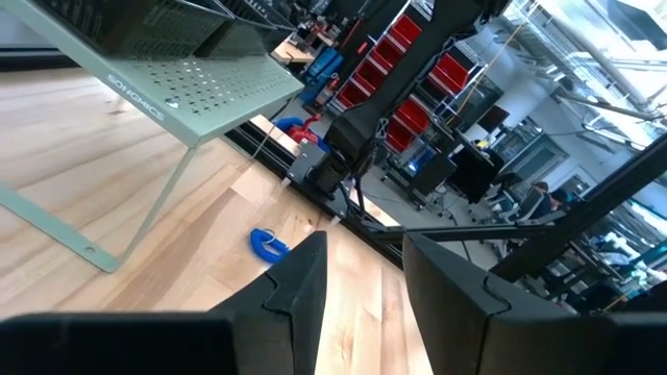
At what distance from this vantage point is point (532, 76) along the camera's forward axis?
399.1 cm

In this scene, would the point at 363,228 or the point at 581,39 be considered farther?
the point at 581,39

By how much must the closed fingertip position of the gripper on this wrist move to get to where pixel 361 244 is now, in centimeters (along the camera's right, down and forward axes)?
(3.3, 7.5, 48.3)

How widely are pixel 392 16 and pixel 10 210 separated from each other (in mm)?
3937

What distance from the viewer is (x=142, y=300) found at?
272mm

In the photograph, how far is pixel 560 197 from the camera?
4011 mm

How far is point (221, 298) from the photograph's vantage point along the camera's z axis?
0.32 m

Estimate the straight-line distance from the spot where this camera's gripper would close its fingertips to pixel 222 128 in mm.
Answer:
179

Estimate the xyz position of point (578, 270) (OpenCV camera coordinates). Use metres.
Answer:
(2.953, 0.972, 4.065)

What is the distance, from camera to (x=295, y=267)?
79 mm

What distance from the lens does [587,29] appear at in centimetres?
361.5

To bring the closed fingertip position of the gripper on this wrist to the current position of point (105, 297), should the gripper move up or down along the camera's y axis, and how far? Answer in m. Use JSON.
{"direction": "down", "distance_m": 0.063}

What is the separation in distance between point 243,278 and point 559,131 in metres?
4.71

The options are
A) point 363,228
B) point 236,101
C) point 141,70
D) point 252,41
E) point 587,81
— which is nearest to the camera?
point 141,70

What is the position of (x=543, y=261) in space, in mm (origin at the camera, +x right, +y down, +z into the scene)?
(356, 123, 576)

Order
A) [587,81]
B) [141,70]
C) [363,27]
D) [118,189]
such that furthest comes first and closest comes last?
[587,81] > [363,27] > [118,189] > [141,70]

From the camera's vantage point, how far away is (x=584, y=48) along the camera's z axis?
12.226 feet

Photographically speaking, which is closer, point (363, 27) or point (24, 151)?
point (24, 151)

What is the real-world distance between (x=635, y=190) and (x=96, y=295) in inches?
27.36

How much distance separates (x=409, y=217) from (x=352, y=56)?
5.961 ft

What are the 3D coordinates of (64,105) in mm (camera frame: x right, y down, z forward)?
(-302, -94, 370)

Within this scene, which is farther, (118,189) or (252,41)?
(252,41)

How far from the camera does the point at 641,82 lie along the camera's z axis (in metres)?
3.60

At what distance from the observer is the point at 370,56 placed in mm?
3802

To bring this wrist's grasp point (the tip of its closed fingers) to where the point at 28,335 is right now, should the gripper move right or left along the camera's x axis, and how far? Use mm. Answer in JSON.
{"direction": "left", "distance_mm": 42}

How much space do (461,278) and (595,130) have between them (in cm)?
495.6

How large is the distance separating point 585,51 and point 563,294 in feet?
9.37
